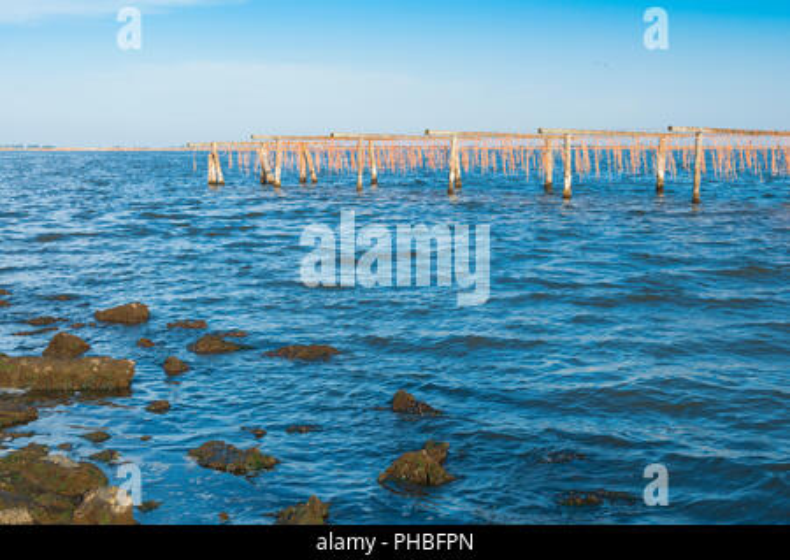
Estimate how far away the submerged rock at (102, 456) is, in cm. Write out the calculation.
Endpoints: (88, 456), (120, 456)
True size ≈ 36.6 cm
Apparent size = 120 − 88 = 32 px
Focal length ≈ 710 px
Depth = focal length × true size ÷ apparent size = 710 × 36.6 ÷ 32 = 812.1 cm
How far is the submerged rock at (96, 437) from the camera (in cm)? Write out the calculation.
Endpoints: (81, 436), (111, 436)
True size ≈ 37.2 cm
Apparent size = 111 − 81 = 30 px
Depth = focal length × true size ÷ apparent size = 710 × 37.2 ÷ 30 = 880.4 cm
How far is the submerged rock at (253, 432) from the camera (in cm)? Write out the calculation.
Endpoints: (242, 428), (265, 435)
True size ≈ 31.9 cm
Apparent size = √((265 − 242)² + (435 − 428)²) = 24 px
Depth = focal length × true size ÷ apparent size = 710 × 31.9 ÷ 24 = 943.7 cm
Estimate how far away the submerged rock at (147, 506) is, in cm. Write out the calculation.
Endpoints: (137, 508), (161, 503)
True size ≈ 24.9 cm
Apparent size = √((161 − 137)² + (508 − 503)²) = 25 px
Depth = focal length × true size ÷ apparent size = 710 × 24.9 ÷ 25 = 707.2 cm
